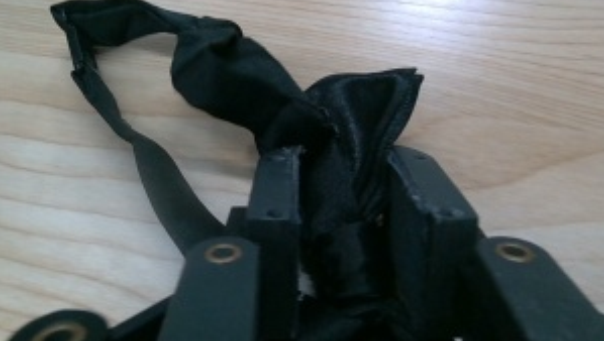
In camera coordinates, the spot at pixel (x=289, y=309) has a depth of 7.4 cm.
In camera coordinates, the spot at pixel (x=281, y=325) has a depth of 7.4 cm.
In camera coordinates, the spot at pixel (x=172, y=285) has a depth of 10.6 cm.
